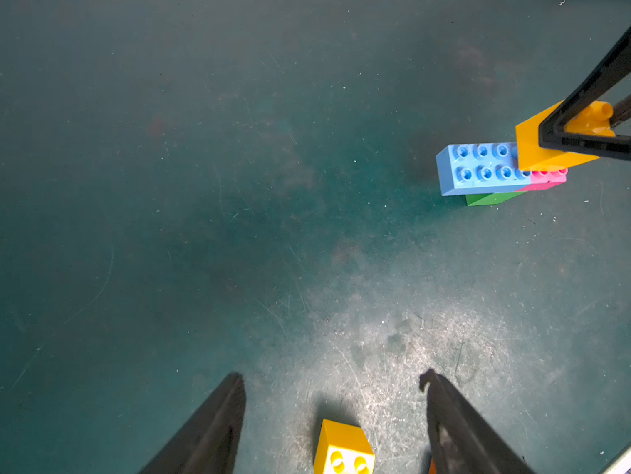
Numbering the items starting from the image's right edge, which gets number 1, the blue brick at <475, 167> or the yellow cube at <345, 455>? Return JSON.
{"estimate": "the blue brick"}
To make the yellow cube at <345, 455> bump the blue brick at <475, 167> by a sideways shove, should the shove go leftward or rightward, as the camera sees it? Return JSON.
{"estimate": "rightward"}
